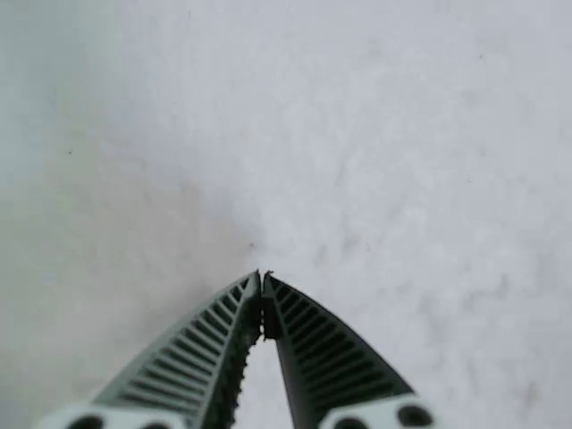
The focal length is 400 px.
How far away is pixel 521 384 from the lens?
0.139m

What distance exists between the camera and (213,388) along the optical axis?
0.083m

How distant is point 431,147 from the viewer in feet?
0.460

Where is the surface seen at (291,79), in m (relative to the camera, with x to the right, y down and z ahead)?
(0.002, -0.048, 0.141)

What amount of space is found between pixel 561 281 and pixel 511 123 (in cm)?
5.7

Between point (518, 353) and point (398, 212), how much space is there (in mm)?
64

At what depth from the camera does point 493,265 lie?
140 mm

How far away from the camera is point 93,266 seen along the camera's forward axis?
0.141 metres

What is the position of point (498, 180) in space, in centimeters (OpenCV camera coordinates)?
(7.3, -1.2, 14.0)

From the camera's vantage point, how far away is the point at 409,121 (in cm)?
14.0

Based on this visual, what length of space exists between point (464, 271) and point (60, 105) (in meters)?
0.152

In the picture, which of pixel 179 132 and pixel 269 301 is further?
pixel 179 132

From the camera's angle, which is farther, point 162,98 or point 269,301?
point 162,98

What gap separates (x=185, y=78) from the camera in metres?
0.141

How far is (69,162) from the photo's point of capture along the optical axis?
5.57 inches

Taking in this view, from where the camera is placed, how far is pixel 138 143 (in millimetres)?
141

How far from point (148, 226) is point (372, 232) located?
0.255ft

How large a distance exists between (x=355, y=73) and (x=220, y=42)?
0.048 meters

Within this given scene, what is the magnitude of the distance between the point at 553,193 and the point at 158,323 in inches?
5.66

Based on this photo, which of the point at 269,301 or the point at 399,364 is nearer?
the point at 269,301

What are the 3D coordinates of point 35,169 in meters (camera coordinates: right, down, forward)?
(-0.088, -0.016, 0.141)
